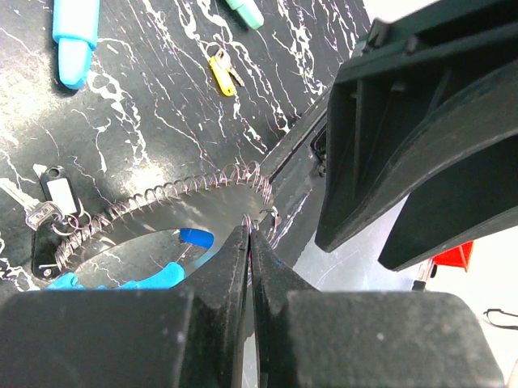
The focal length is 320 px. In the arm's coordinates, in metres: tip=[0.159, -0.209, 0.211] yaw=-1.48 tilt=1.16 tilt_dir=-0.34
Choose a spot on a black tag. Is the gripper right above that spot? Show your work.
Black tag: pixel (50, 194)
Spot straight below the gripper: (105, 232)
Gap right in the picture: about -0.047 m
Gap up in the picture: about 0.030 m
Picture right, in the arm's axes = (cos(yaw), sin(yaw)) = (cos(-1.48), sin(-1.48)) = (0.091, -0.996)
Picture up, in the arm's axes = (-sin(yaw), cos(yaw)) = (0.996, 0.091)
Move = gap right * picture right + gap up * picture up = -0.047 * (0.091, -0.996) + 0.030 * (0.996, 0.091) = (0.026, 0.050) m
Target = tip + move = (0.159, -0.209) + (0.026, 0.050) = (0.185, -0.159) m
Distance to move = sqrt(0.026^2 + 0.050^2) = 0.056 m
Lined up (within 0.02 m)? 0.056 >= 0.02, so no
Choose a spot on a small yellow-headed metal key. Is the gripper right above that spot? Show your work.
Small yellow-headed metal key: pixel (222, 71)
Spot straight below the gripper: (105, 232)
Gap right in the picture: about 0.119 m
Gap up in the picture: about 0.193 m
Picture right, in the arm's axes = (cos(yaw), sin(yaw)) = (cos(-1.48), sin(-1.48)) = (0.091, -0.996)
Picture up, in the arm's axes = (-sin(yaw), cos(yaw)) = (0.996, 0.091)
Move = gap right * picture right + gap up * picture up = 0.119 * (0.091, -0.996) + 0.193 * (0.996, 0.091) = (0.203, -0.101) m
Target = tip + move = (0.159, -0.209) + (0.203, -0.101) = (0.362, -0.310) m
Distance to move = sqrt(0.203^2 + (-0.101)^2) = 0.227 m
Lined up (within 0.02 m)? 0.227 >= 0.02, so no
